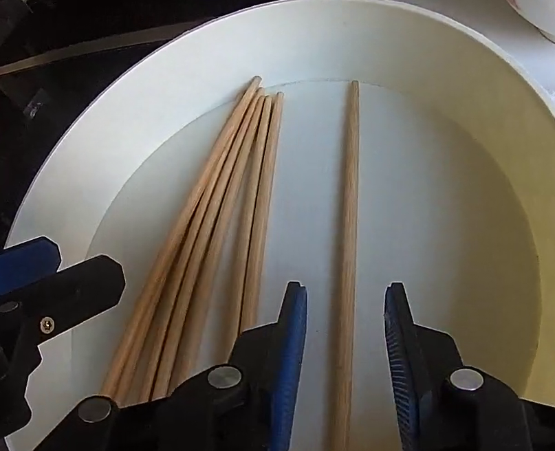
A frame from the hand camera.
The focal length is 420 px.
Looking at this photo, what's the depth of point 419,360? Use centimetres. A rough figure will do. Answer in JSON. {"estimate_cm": 8}
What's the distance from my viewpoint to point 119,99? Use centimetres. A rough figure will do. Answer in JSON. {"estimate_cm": 25}
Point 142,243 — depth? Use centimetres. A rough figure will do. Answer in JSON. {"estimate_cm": 25}
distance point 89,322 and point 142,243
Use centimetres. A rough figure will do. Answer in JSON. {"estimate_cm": 6}
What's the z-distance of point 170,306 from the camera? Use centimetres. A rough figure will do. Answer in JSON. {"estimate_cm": 21}
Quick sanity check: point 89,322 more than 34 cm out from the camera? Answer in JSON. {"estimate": false}
